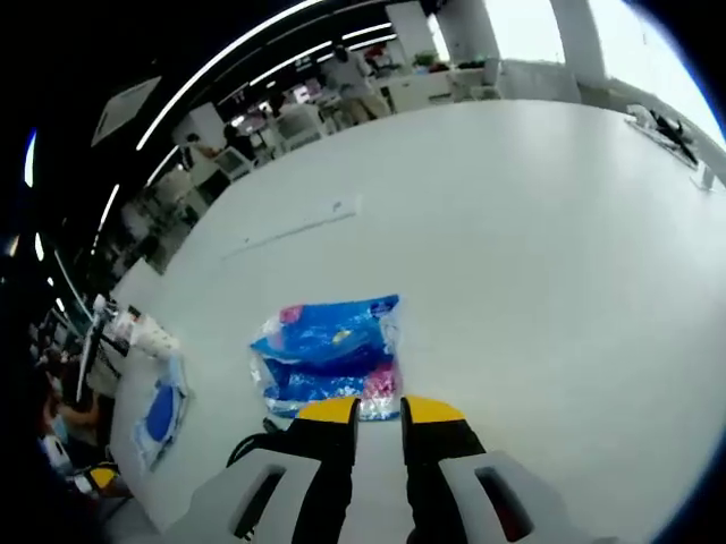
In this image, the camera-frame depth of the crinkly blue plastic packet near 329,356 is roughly 18.4 cm.
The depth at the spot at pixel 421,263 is 24.2 cm.
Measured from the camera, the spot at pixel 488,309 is 18.7 cm away.
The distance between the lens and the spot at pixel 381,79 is 200.9 cm.
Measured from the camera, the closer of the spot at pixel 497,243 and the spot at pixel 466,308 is the spot at pixel 466,308.
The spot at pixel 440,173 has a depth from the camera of 34.1 cm.
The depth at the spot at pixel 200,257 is 49.6 cm.
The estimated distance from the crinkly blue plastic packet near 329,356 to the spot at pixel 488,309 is 13.7 cm.
